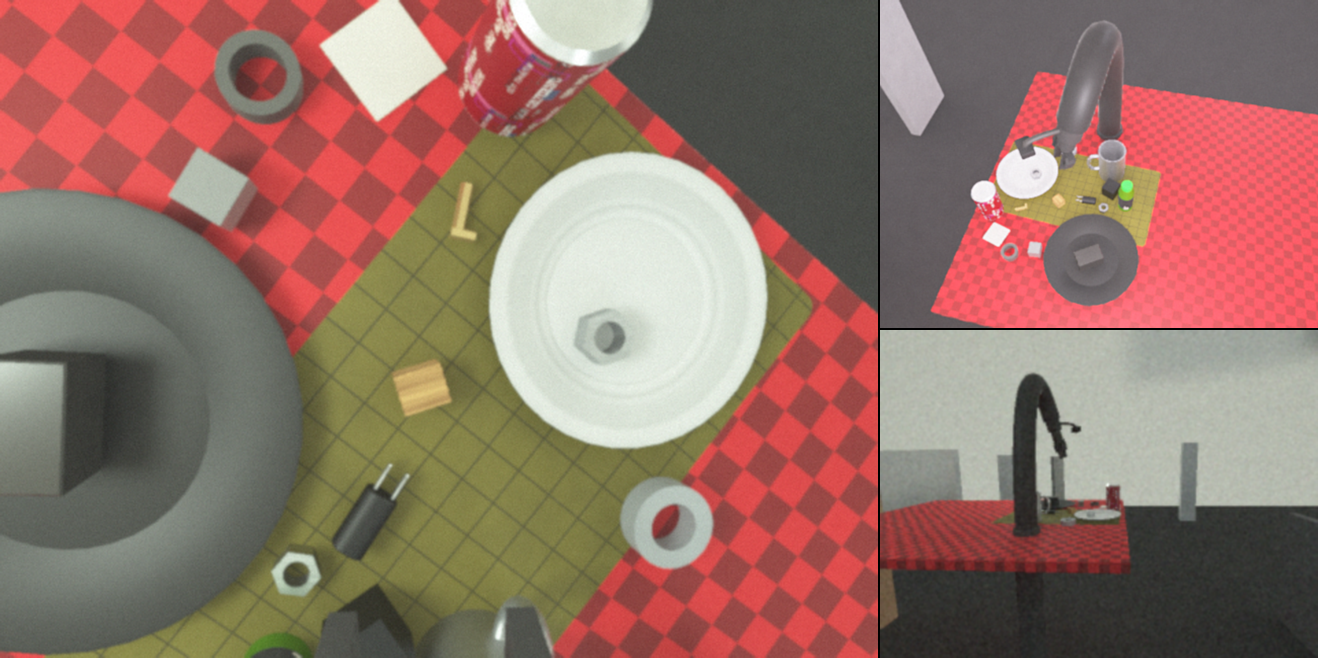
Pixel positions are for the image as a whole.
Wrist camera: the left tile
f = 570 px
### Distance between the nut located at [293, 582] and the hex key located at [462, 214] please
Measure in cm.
25.2 centimetres

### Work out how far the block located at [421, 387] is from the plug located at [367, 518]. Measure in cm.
8.7 centimetres

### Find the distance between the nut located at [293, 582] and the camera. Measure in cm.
35.1 centimetres

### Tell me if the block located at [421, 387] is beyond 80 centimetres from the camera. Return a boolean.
false

